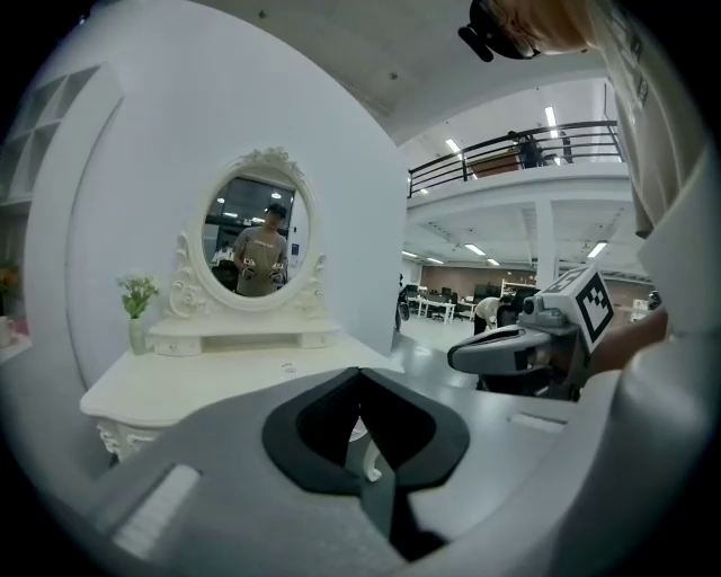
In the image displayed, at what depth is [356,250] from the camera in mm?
941

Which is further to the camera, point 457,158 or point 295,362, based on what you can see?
point 457,158

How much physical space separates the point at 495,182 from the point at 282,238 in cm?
278.2

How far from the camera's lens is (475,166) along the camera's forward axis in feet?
7.102

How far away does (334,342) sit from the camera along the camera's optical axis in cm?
75.3

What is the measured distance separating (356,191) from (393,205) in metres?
0.314

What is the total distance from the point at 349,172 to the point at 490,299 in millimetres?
3080

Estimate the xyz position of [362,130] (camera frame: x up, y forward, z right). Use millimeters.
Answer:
(994, 859, 14)

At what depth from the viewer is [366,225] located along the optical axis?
964 mm

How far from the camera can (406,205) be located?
3.818ft

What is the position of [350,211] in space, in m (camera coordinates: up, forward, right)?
(0.409, 0.887, -0.050)

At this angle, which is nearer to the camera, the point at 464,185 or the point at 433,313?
the point at 464,185

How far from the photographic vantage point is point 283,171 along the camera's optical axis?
0.645 m

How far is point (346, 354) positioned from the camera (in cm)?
69.4

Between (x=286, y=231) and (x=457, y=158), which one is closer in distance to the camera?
(x=286, y=231)

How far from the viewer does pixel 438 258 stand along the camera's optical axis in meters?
4.053

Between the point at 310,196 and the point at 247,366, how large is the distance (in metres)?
0.748
